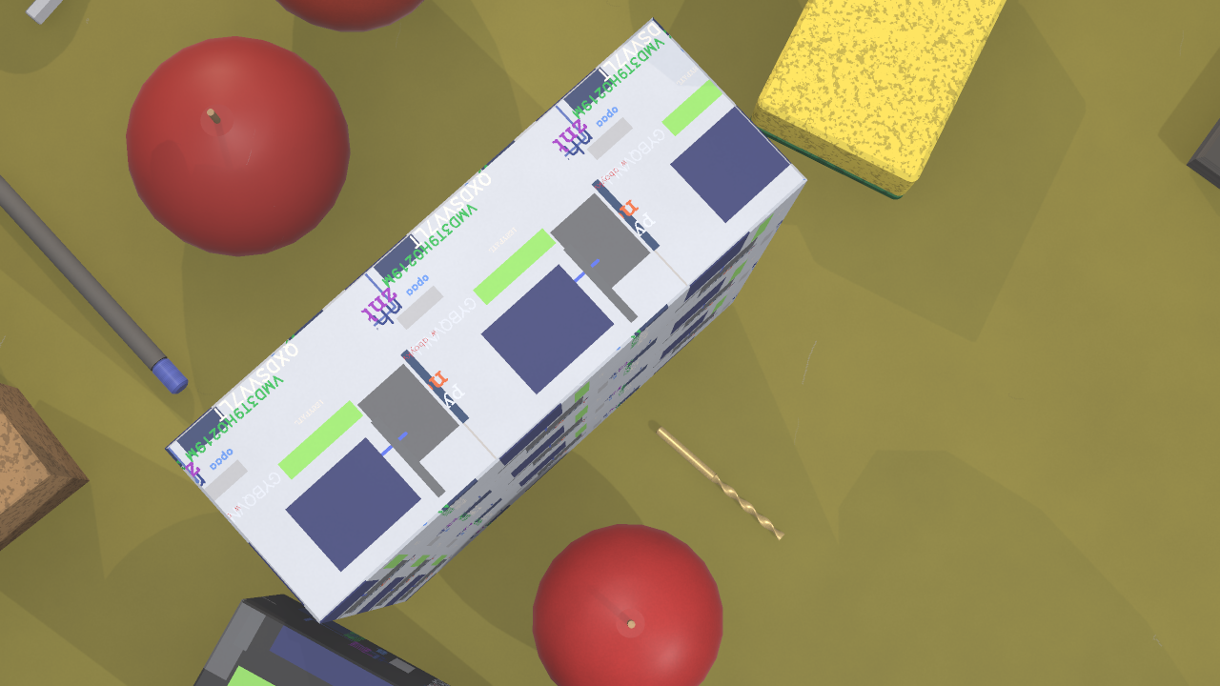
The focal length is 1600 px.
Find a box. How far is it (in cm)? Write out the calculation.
Pixel: (495, 332)
Endpoints: (256, 550), (746, 116)
Size in the image = sqrt((746 - 256)^2 + (550 - 116)^2) = 655 px
Physical size: about 17.2 cm
Depth = focal length * physical size / size in the image = 1600 * 17.2 / 655 = 42.0 cm
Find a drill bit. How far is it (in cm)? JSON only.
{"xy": [715, 478], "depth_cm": 62.2}
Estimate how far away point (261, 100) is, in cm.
56.6
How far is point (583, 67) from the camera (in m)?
0.645
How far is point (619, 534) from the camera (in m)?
0.573
